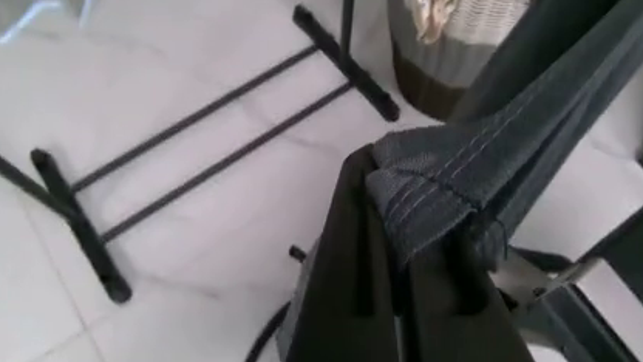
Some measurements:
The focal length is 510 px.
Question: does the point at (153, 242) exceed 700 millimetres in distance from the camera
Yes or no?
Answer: Yes.

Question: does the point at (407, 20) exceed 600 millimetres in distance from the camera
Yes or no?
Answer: Yes.

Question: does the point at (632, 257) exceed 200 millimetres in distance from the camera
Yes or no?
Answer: Yes.

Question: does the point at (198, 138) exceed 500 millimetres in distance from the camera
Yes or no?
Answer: Yes.

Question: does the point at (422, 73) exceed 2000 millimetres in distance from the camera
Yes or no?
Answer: No.

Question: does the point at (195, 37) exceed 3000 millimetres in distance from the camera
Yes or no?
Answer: No.

